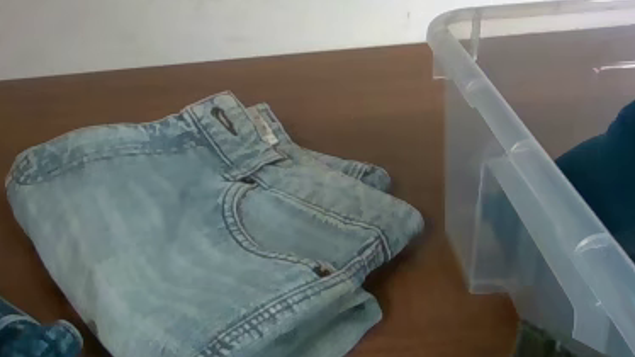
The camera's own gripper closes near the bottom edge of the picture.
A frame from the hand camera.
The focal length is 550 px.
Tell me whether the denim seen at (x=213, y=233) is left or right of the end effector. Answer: Left.
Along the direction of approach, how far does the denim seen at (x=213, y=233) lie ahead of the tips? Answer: Around 0.208 m.
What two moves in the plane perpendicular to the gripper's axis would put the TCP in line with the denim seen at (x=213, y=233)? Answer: 0.020 m to the left / 0.115 m down.
